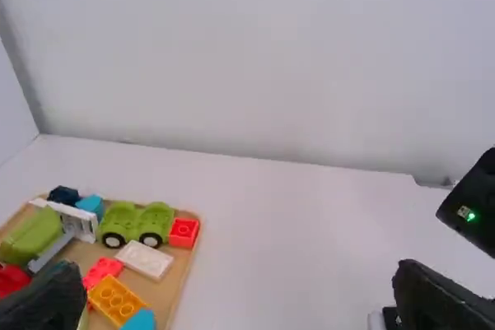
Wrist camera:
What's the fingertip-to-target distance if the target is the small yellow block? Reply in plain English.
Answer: 300 mm.
